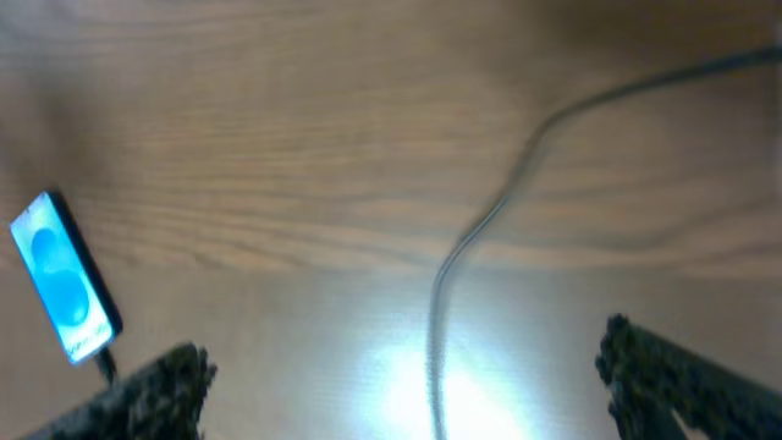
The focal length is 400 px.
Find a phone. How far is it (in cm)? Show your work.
Position in the image: (69, 282)
Edges: (31, 203), (99, 349)
Span in the image = sqrt((99 - 31)^2 + (349 - 203)^2) = 161 px
Actual span: about 15.7 cm
Depth = focal length * actual span / span in the image = 400 * 15.7 / 161 = 39.0 cm
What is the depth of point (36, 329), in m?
0.41
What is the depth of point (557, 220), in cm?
24.7
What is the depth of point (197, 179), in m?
0.33
